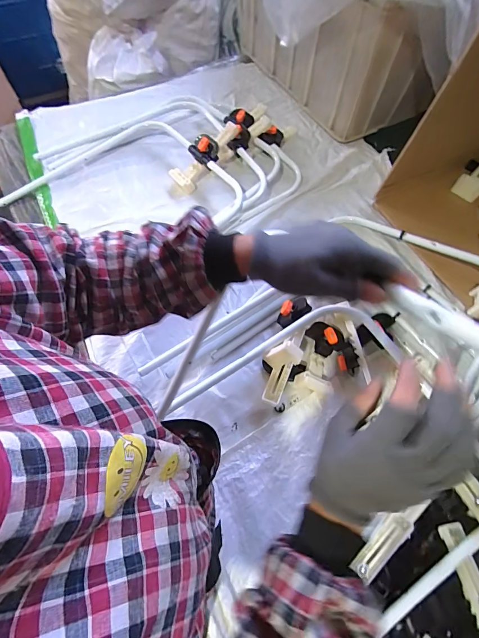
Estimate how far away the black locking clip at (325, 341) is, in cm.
64.5
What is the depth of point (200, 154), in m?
0.813
